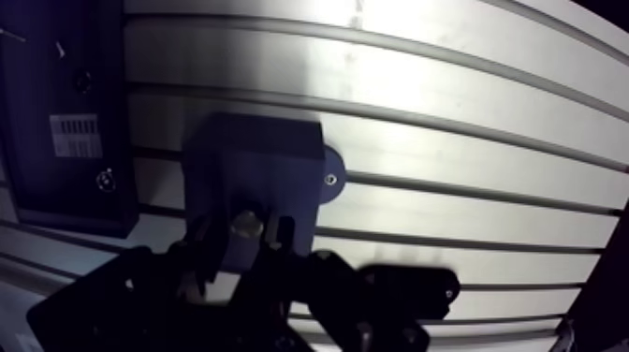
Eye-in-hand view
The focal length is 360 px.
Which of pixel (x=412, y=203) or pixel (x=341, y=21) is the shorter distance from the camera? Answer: pixel (x=341, y=21)
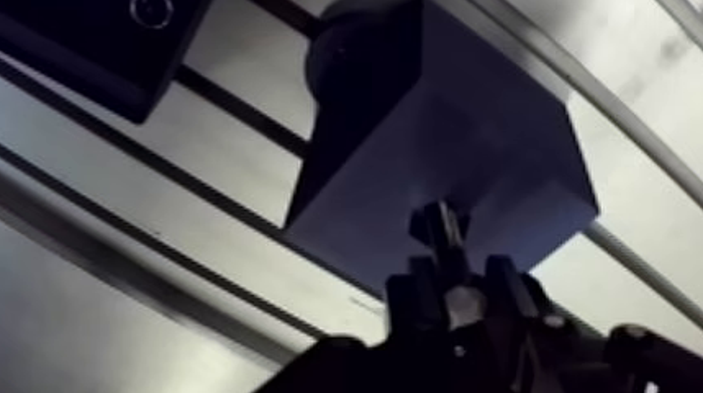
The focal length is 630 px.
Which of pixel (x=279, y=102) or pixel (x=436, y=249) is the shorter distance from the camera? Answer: pixel (x=436, y=249)
